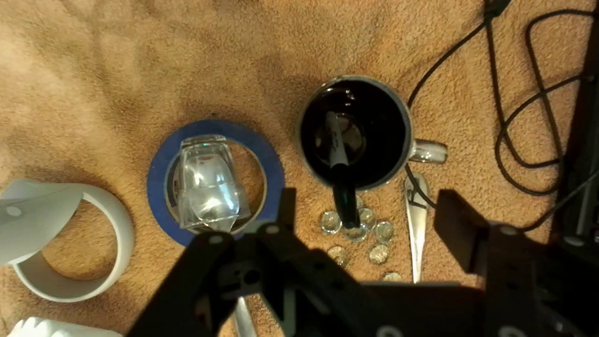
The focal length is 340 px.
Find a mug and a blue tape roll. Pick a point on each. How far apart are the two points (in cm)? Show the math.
Mug: at (368, 108), depth ≈ 25.2 cm
Blue tape roll: at (236, 131), depth ≈ 27.1 cm
Offset across the image ≈ 10.2 cm
Depth offset = 27.1 - 25.2 = 1.9 cm
Distance = sqrt(offset across the image^2 + depth offset^2) = sqrt(10.2^2 + 1.9^2) = 10.4 cm
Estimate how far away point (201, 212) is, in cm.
23.7
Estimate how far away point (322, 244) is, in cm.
29.4
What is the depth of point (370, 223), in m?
0.29
